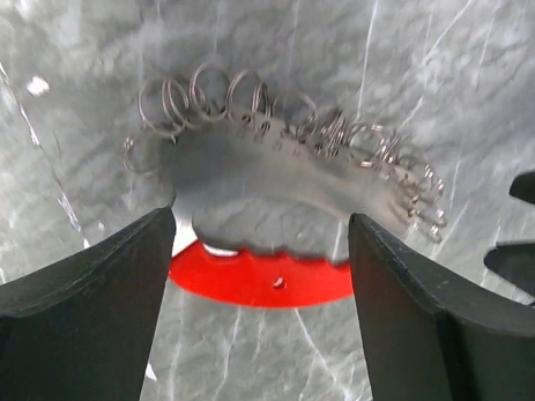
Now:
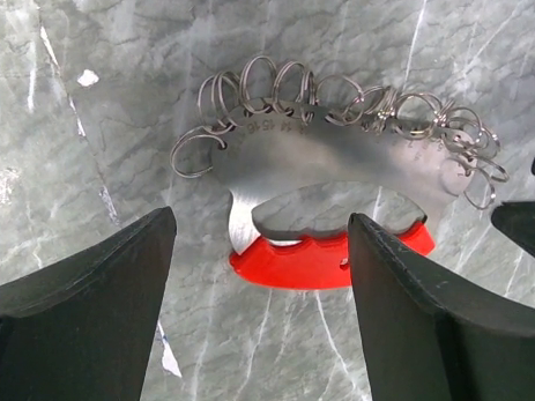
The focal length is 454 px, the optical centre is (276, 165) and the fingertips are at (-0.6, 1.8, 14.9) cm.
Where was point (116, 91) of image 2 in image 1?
[68, 98]
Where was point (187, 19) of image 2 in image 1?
[135, 22]
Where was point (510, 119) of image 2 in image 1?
[473, 108]
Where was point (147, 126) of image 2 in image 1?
[102, 131]
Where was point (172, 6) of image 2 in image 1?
[119, 10]
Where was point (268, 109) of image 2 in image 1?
[222, 115]
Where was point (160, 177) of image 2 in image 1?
[119, 181]
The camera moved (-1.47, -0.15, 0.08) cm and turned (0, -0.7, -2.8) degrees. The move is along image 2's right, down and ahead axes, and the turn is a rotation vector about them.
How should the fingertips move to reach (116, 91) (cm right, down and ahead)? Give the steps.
In image 1: (68, 98)
Lens distortion: small
Corrected for the turn = (68, 98) rotated by (0, 0.7, 2.8) degrees = (78, 88)
Disparity in x = 78 - 116 = -38 px
Pixels from centre = 78 - 276 = -198 px
Depth = (focal length · move right - pixels from centre · move ahead) / disparity = (454 · (-1.47) - (-198) · 0.08) / (-38) = (-667.38 - (-15.84)) / (-38) = -651.54 / (-38) = 17.1 cm
Right of the camera = (x - centre x) · depth / focal length = (116 - 276) · 17.1 / 454 = -6.0 cm
Down from the camera = (y - centre y) · depth / focal length = (91 - 165) · 17.1 / 454 = -2.8 cm
Offset = (right, down, depth) - fingertips = (-6.0, -2.8, 17.1) - (-0.6, 1.8, 14.9) = (-5.4, -4.6, 2.2) cm
Between the fingers? no
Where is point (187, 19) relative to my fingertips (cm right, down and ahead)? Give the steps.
In image 1: (135, 22)
Lens distortion: small
Corrected for the turn = (135, 22) rotated by (0, 0.7, 2.8) degrees = (148, 16)
Disparity in x = 148 - 187 = -39 px
Pixels from centre = 148 - 276 = -128 px
Depth = (focal length · move right - pixels from centre · move ahead) / disparity = (454 · (-1.47) - (-128) · 0.08) / (-39) = (-667.38 - (-10.24)) / (-39) = -657.14 / (-39) = 16.8 cm
Right of the camera = (x - centre x) · depth / focal length = (187 - 276) · 16.8 / 454 = -3.3 cm
Down from the camera = (y - centre y) · depth / focal length = (19 - 165) · 16.8 / 454 = -5.4 cm
Offset = (right, down, depth) - fingertips = (-3.3, -5.4, 16.8) - (-0.6, 1.8, 14.9) = (-2.7, -7.2, 1.9) cm
Between the fingers? no
